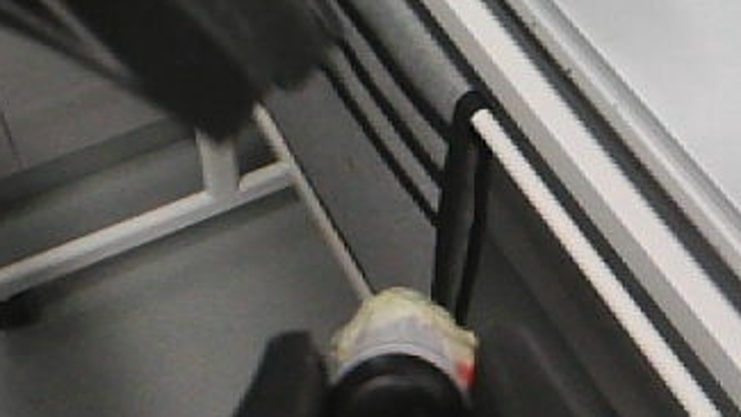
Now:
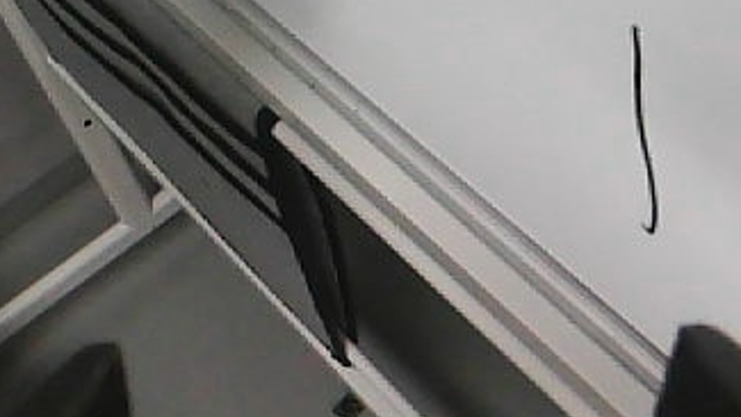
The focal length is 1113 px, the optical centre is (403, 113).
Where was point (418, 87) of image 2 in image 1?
[721, 88]
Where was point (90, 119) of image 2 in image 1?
hidden
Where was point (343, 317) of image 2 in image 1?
hidden
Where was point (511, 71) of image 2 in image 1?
out of view
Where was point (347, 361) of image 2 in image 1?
hidden
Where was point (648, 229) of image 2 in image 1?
out of view
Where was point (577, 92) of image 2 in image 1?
out of view
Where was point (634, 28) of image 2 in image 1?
out of view
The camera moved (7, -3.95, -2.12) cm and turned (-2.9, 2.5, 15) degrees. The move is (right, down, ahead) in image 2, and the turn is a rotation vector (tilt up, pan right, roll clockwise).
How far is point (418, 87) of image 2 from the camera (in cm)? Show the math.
Match in image 1: (721, 88)
Lens distortion: small
Without the rotation = (721, 88) rotated by (2.9, -2.5, -15) degrees = (646, -42)
Parallax in x = 646 - 418 = 228 px
Pixels from centre = 646 - 403 = 243 px
Depth = (focal length * move right - pixels from centre * move ahead) / parallax = (1113 * 7 - 243 * (-2.12)) / 228 = (7791 - (-515.16)) / 228 = 8306.16 / 228 = 36.4 cm
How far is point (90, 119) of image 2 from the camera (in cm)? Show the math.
Match in image 1: hidden, so can't triangulate
Depth by eye ≈ 116.9 cm
